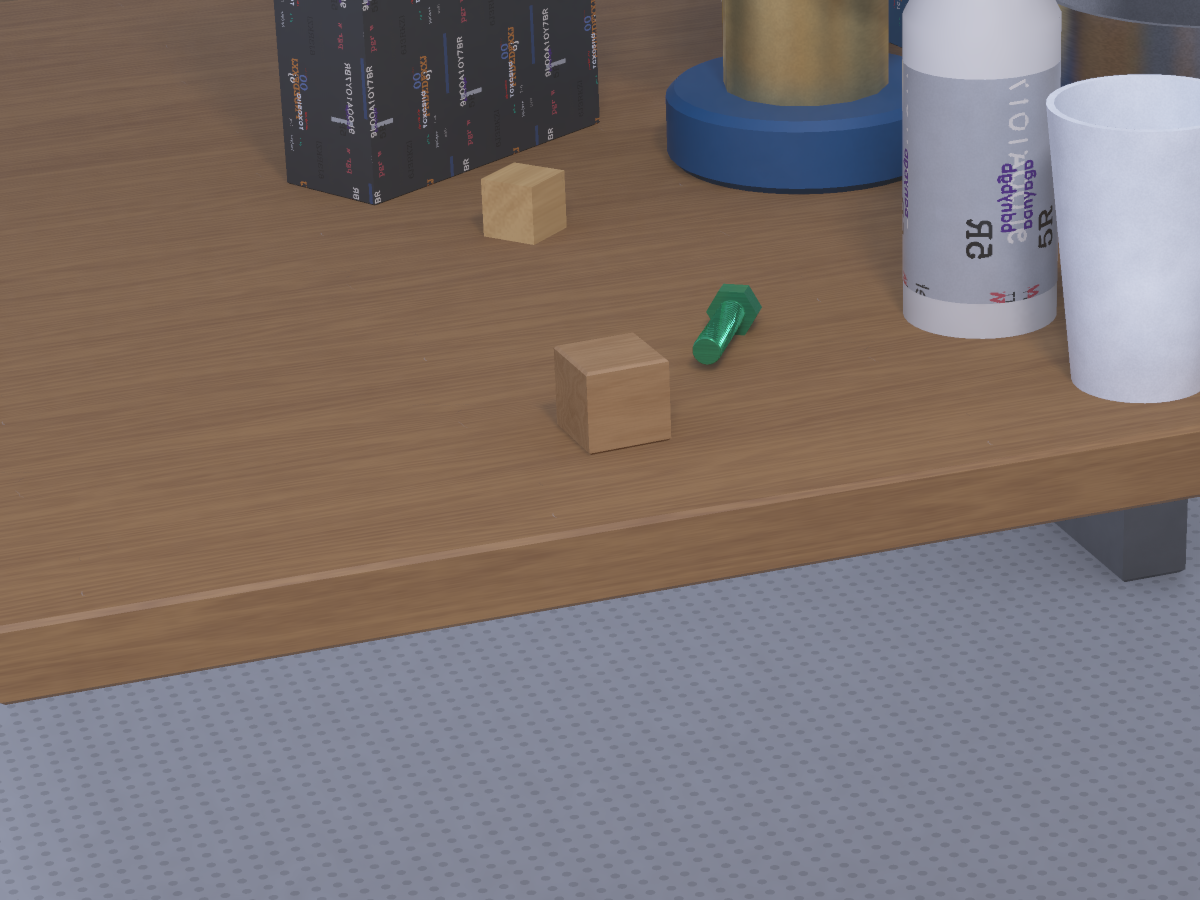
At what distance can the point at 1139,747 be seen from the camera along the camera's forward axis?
2596 millimetres

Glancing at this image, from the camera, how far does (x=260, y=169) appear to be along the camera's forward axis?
1.618 meters

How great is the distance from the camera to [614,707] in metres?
2.691

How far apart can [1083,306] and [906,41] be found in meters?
0.136

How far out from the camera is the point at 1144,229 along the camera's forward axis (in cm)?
126.7

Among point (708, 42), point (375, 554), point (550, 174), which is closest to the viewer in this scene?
point (375, 554)

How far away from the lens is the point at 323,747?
8.679 ft

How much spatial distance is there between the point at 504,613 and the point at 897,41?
0.655 meters

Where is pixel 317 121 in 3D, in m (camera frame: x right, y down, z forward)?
(-0.131, -0.153, 1.568)

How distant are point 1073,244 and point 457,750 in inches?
55.54

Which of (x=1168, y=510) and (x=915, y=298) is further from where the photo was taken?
(x=1168, y=510)

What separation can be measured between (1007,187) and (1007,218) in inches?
0.51

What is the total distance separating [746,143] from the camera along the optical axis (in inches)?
60.91

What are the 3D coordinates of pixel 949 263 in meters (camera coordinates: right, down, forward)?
(0.141, -0.075, 1.364)

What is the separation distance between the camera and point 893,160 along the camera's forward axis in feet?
5.099

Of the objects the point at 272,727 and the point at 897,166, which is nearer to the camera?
the point at 897,166

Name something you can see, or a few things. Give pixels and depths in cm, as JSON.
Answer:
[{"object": "bolt", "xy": [726, 321], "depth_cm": 136.2}]

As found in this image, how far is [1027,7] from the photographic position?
132.8 cm
